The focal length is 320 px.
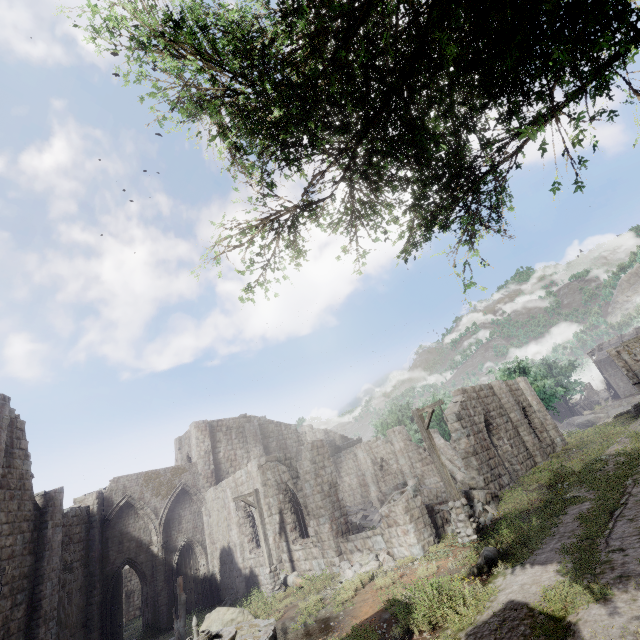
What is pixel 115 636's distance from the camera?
1911cm

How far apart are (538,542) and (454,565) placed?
7.95 feet

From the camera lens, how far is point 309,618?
32.3 ft

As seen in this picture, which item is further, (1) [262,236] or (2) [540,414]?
(2) [540,414]

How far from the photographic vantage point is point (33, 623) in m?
14.7

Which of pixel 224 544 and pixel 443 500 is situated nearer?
pixel 443 500

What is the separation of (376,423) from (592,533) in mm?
38725

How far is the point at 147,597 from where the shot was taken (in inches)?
826

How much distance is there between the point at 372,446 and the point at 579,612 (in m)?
27.3

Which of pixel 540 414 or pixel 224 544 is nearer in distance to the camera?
pixel 224 544

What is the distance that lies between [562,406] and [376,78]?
88.7 metres

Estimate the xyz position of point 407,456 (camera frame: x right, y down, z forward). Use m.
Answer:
(7.74, 12.08, 28.31)

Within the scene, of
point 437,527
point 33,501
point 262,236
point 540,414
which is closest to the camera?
point 262,236

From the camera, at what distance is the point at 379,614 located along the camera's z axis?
834cm

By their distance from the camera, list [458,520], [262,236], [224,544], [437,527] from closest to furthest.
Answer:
[262,236] → [458,520] → [437,527] → [224,544]

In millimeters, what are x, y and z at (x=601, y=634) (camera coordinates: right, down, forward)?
(4161, 4649, 4730)

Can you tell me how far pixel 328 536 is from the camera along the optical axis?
1499 cm

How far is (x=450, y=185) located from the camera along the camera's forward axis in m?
4.16

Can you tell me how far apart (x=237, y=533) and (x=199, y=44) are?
25470mm

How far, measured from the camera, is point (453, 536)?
1257 cm

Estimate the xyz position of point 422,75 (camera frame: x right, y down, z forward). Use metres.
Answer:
(1.06, -2.52, 3.30)

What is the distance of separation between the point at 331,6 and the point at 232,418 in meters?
32.7

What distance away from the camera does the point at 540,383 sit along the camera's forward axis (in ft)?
98.1
